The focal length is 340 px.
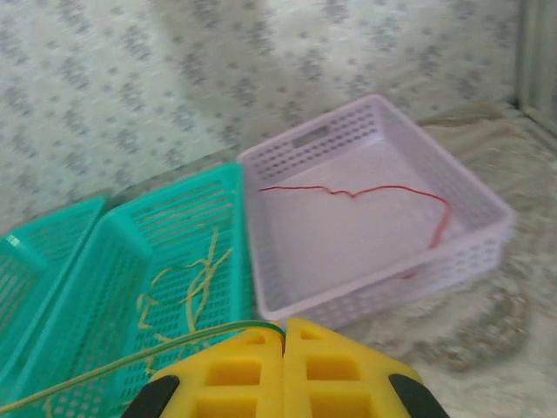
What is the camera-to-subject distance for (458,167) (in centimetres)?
36.7

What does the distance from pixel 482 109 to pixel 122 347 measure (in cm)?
66.3

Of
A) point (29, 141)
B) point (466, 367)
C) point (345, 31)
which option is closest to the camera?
point (466, 367)

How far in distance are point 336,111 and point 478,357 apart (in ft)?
1.310

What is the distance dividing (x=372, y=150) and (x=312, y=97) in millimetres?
134

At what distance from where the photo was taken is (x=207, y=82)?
54.1 centimetres

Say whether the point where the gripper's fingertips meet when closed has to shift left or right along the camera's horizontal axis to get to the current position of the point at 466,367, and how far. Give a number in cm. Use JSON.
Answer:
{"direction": "right", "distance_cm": 16.8}

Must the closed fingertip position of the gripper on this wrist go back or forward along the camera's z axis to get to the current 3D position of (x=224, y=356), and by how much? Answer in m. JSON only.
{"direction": "back", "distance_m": 0.021}

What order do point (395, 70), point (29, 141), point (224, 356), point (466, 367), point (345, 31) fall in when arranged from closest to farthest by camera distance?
point (224, 356) < point (466, 367) < point (345, 31) < point (395, 70) < point (29, 141)

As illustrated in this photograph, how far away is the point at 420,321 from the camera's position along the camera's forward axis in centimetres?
34.9

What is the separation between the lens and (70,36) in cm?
49.1

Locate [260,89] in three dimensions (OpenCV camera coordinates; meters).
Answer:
(-0.031, -0.195, 0.551)

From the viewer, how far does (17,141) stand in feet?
1.949

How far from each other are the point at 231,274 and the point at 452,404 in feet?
0.757

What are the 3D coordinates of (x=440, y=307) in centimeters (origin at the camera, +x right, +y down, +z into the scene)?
(16.8, 10.2, 35.1)

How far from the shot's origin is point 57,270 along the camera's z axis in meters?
0.685

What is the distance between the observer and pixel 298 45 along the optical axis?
0.510 metres

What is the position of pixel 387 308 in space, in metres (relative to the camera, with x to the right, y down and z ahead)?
(0.116, 0.107, 0.365)

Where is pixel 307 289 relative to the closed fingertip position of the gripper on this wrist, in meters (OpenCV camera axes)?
(0.034, 0.065, 0.334)

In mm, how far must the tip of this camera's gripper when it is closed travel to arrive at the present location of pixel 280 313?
240

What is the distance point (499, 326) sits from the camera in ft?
1.045

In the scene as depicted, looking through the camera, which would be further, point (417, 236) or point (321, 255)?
point (321, 255)

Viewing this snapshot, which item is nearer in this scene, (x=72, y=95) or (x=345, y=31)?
(x=345, y=31)

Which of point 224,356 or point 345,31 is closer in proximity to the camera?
point 224,356

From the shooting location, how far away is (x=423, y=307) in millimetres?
358

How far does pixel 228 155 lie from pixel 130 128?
174 millimetres

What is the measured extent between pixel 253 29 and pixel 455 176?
346 mm
